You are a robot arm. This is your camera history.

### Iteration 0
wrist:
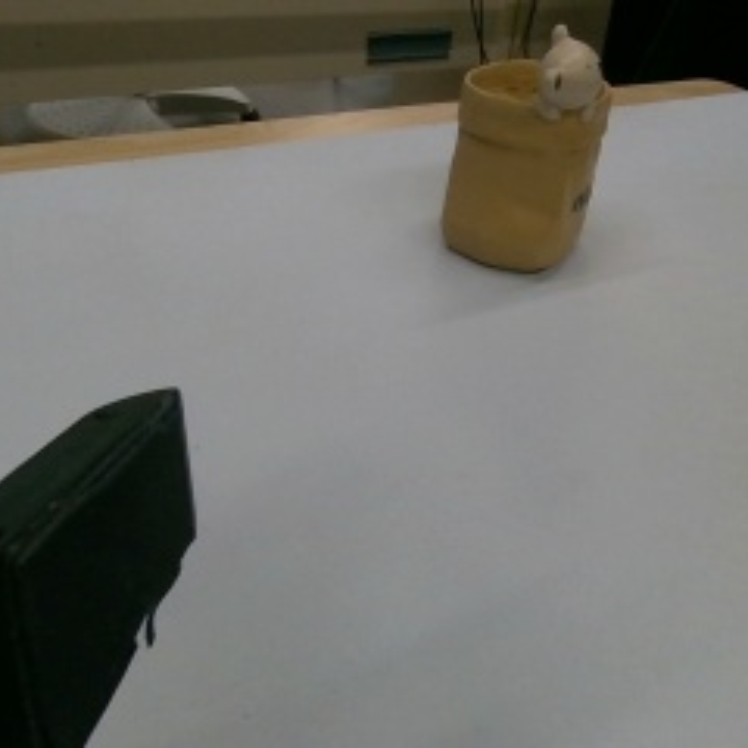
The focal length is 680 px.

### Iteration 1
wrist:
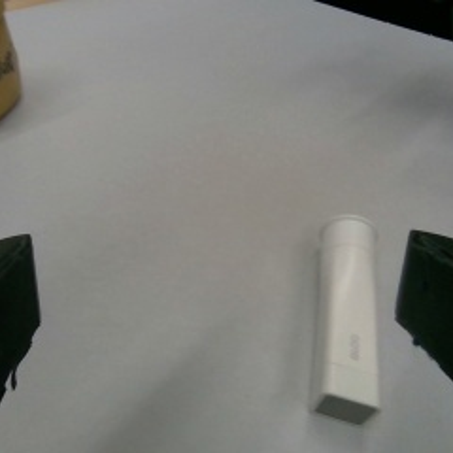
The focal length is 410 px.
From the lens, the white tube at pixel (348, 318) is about 15.8 cm away.
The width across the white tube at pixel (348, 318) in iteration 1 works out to 2.2 cm.
